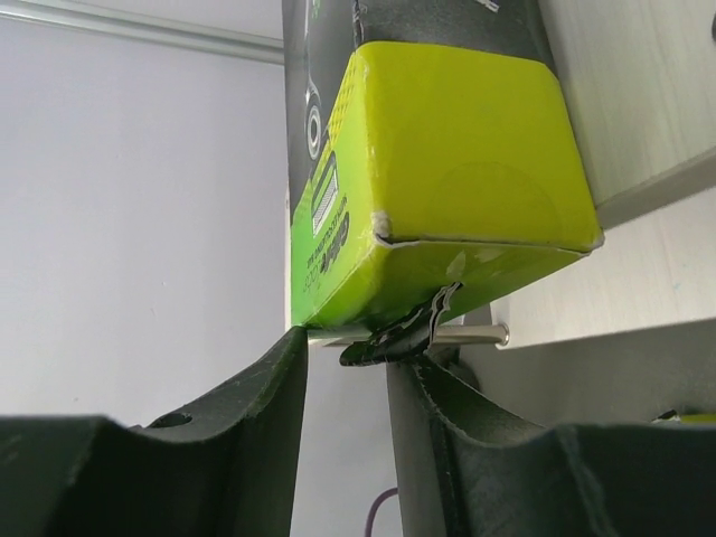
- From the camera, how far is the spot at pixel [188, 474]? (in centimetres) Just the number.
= 4.8
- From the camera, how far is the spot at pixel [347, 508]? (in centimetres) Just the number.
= 89.5
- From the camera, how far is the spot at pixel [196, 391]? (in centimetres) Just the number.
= 75.2
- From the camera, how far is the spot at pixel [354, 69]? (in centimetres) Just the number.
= 9.4
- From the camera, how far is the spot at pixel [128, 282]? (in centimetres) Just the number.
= 68.4
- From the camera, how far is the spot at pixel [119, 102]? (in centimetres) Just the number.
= 63.3
